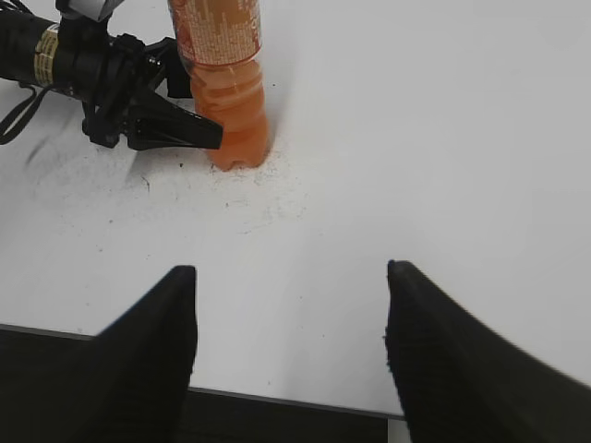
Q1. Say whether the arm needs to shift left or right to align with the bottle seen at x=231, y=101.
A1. left

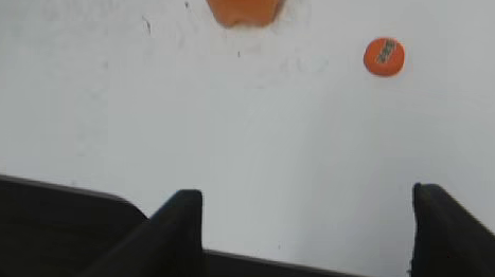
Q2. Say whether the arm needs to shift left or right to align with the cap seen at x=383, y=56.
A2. right

